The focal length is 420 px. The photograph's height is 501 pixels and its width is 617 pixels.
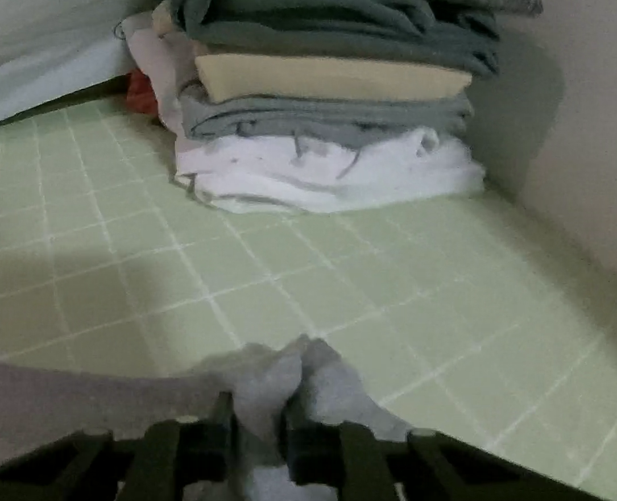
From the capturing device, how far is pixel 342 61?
0.247m

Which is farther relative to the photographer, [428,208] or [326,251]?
[428,208]

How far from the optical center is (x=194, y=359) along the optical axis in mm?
181

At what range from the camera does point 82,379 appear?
0.152 meters

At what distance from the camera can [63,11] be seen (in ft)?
1.095

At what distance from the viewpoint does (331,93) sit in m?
0.265

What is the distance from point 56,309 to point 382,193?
0.770 feet

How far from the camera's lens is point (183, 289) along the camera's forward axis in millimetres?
218

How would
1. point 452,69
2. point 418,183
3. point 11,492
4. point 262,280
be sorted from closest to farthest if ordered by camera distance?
point 11,492 < point 262,280 < point 452,69 < point 418,183

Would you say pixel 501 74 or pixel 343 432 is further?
pixel 501 74

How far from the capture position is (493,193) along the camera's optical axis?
1.299 feet

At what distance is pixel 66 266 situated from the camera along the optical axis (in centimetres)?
21.5

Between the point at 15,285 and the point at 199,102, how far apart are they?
0.527 feet

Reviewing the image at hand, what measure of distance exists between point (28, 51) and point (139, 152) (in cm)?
19.6

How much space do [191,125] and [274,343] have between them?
0.153 meters

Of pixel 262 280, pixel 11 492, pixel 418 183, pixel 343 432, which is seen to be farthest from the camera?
pixel 418 183

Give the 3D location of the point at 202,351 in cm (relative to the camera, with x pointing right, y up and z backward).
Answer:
(-4.8, -4.6, -18.6)

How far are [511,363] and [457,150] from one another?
0.698ft

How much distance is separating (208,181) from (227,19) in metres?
0.109

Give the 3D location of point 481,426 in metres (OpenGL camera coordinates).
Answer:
(0.084, -0.081, -0.176)

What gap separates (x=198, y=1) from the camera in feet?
0.639

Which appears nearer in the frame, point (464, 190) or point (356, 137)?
point (356, 137)

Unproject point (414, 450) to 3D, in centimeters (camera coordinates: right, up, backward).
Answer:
(2.3, -4.0, -7.8)
